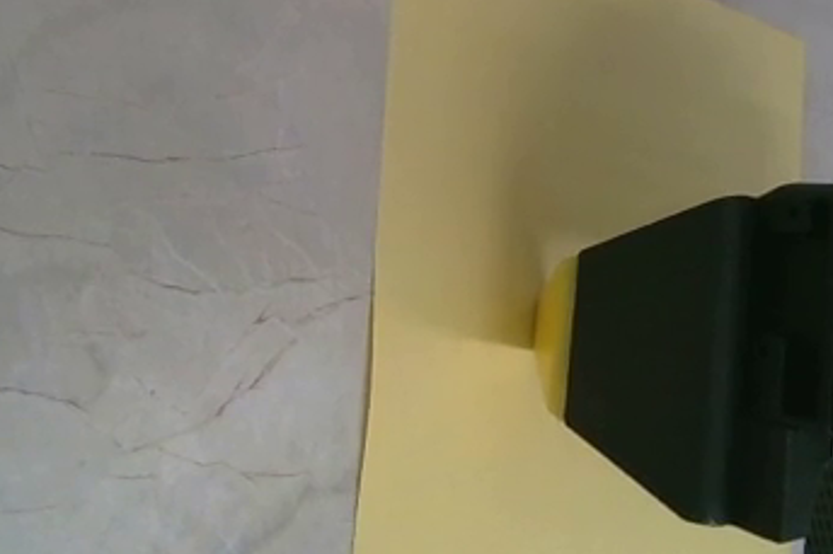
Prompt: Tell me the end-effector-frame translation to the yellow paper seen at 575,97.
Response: 2.5 inches right, 0.9 inches down and 6.3 inches forward

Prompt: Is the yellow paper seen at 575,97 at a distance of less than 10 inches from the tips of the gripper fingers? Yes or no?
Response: yes

